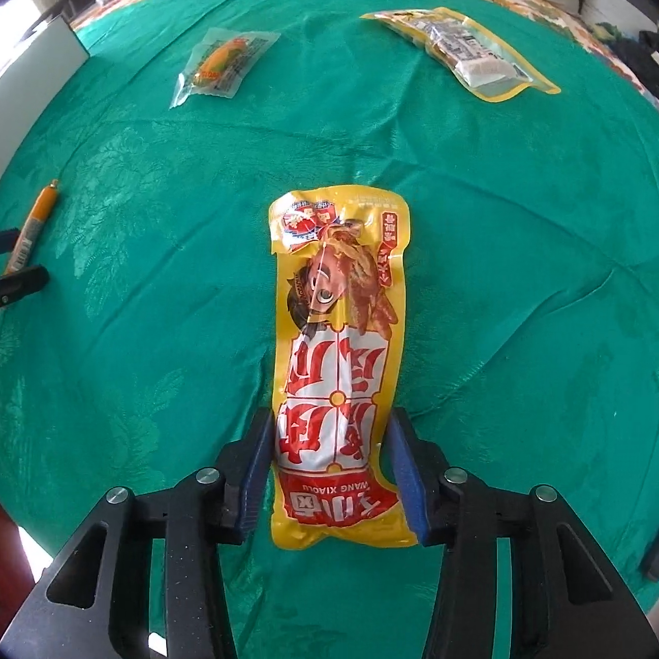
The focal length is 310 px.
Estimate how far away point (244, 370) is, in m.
0.128
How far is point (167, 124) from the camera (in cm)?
15.3
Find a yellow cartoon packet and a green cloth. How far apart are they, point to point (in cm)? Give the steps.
Yellow cartoon packet: at (338, 240), depth ~ 11.4 cm
Green cloth: at (567, 283), depth ~ 12.7 cm
Offset in the image plane ~ 12.1 cm
Depth offset = 12.7 - 11.4 = 1.3 cm
Straight-line distance = sqrt(offset in the image plane**2 + depth offset**2) = sqrt(12.1**2 + 1.3**2) = 12.2 cm
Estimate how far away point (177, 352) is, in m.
0.131
